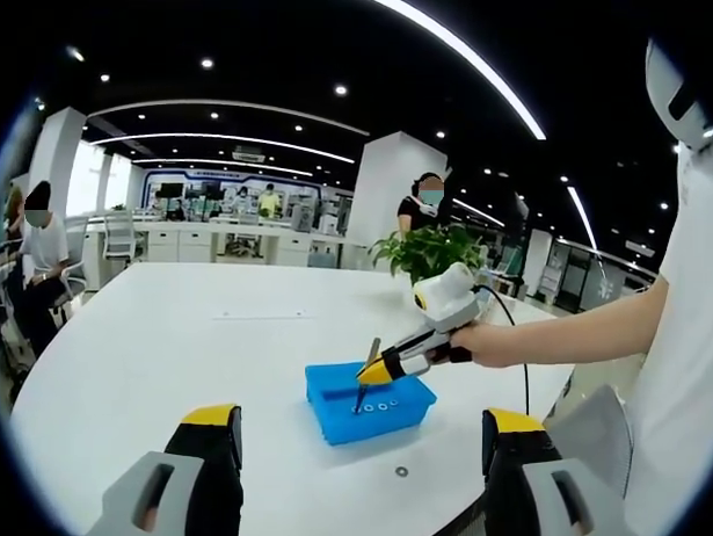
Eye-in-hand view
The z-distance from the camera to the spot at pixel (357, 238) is 138 inches.
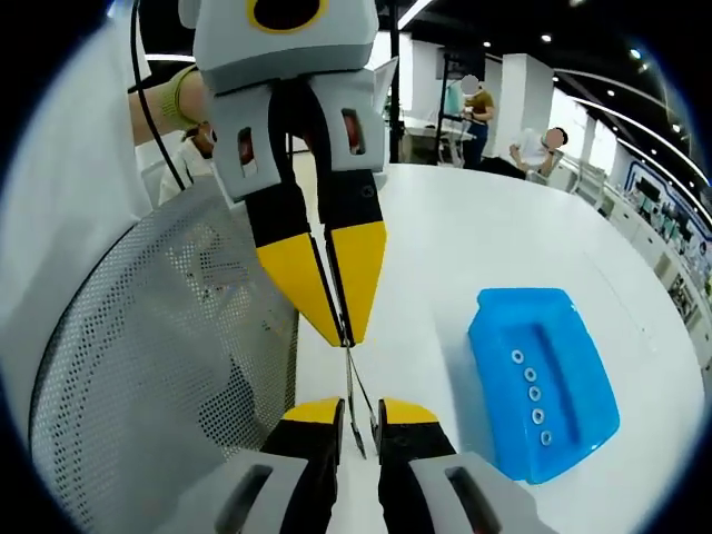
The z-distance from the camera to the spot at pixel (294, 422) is 3 inches.
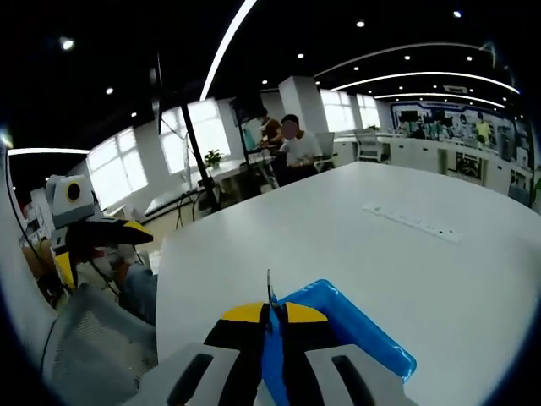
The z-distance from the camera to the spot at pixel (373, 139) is 85 inches.
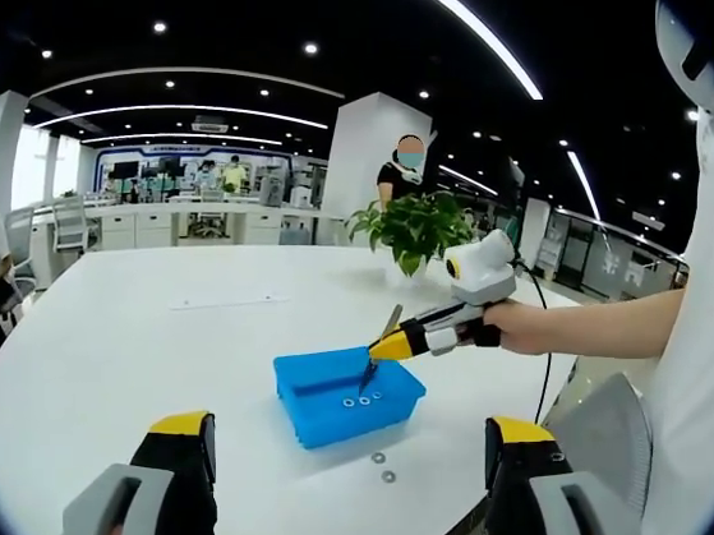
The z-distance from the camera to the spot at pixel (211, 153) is 177 inches.
